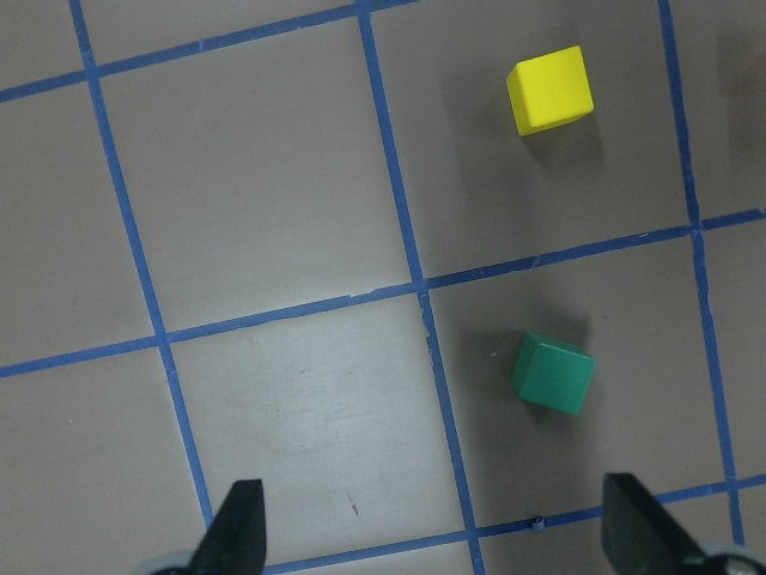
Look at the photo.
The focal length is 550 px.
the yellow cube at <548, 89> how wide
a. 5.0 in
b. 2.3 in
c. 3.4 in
b
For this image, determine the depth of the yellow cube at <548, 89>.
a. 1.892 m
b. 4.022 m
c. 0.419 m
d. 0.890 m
c
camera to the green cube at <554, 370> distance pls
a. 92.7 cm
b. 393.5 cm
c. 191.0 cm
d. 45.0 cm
d
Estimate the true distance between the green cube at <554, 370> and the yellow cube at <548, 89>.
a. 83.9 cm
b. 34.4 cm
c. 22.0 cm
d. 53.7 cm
c
